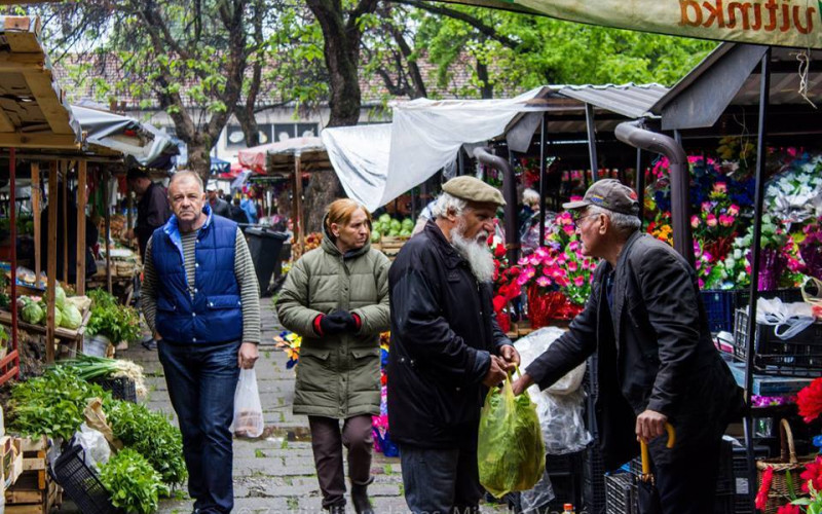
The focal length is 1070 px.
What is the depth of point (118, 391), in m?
7.77
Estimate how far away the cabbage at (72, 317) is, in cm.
893.0
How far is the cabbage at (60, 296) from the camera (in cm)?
914.8
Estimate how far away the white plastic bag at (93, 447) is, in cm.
631.6
